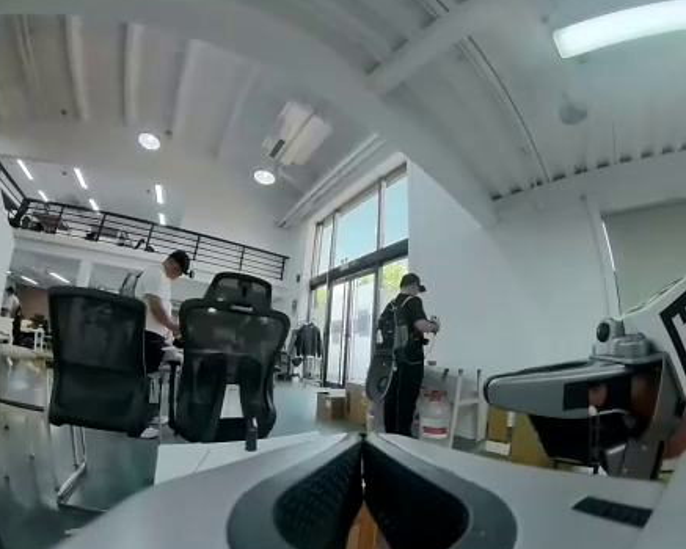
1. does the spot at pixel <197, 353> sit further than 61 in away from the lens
Nope
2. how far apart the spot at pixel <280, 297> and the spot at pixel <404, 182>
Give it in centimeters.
About 409.1 cm
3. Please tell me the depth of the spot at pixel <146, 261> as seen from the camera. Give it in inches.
About 185.3 in
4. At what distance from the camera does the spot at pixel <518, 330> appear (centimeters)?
About 196.2 cm
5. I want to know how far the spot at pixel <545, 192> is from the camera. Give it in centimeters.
About 203.0 cm
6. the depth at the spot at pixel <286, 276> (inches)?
About 256.2 in
